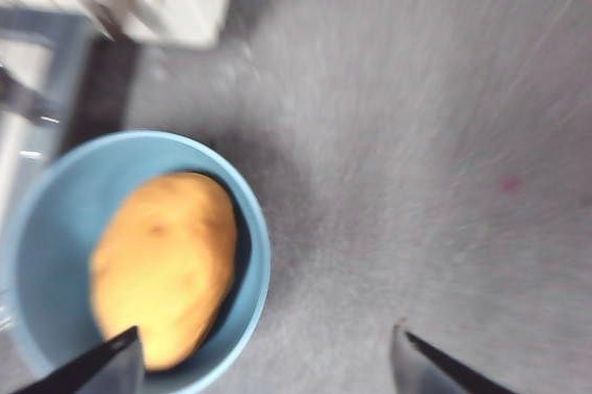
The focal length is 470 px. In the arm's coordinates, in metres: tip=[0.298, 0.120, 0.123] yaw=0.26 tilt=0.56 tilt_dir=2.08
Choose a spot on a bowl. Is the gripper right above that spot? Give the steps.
Bowl: at (52, 238)
Going straight down, the gripper lands at: (298, 333)
Gap right in the image ~ -0.118 m
Gap up in the image ~ 0.045 m
Image right, in the arm's axes = (cos(yaw), sin(yaw)) = (cos(0.26), sin(0.26)) = (0.966, 0.257)
Image up, in the arm's axes = (-sin(yaw), cos(yaw)) = (-0.257, 0.966)
Move = gap right * image right + gap up * image up = -0.118 * (0.966, 0.257) + 0.045 * (-0.257, 0.966) = (-0.126, 0.013) m
Target = tip + move = (0.298, 0.120) + (-0.126, 0.013) = (0.172, 0.133) m
Distance to move = sqrt((-0.126)**2 + 0.013**2) = 0.127 m
Lined up (within 0.02 m)? 0.127 >= 0.02, so no
